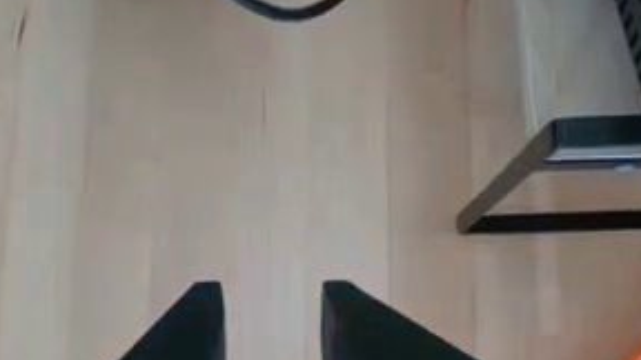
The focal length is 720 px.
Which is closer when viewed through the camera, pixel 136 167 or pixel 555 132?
pixel 555 132

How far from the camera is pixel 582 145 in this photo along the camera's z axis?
0.267 meters

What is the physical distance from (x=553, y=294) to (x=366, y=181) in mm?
123

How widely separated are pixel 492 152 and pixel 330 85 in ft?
0.345

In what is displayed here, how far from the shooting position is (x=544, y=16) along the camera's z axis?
0.304m

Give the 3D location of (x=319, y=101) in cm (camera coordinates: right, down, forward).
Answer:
(-0.3, -4.9, 45.5)

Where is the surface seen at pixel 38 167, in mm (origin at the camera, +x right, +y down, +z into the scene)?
(-183, -8, 443)

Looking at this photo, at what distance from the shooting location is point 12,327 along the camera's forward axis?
1.372 ft

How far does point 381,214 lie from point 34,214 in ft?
0.714

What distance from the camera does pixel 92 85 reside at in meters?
0.456

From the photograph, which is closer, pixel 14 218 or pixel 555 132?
pixel 555 132

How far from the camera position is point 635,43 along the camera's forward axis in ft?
0.943

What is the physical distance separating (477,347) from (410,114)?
0.469 feet

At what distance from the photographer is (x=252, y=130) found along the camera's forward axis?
1.477ft

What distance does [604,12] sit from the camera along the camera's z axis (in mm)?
302

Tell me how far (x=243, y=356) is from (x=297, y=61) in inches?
7.38

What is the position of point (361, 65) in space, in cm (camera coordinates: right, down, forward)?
(2.3, -7.2, 46.0)

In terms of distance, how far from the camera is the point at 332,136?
45.0cm

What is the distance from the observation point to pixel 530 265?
433 mm

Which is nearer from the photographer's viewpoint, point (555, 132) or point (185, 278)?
point (555, 132)

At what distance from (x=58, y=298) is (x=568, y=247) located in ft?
0.995
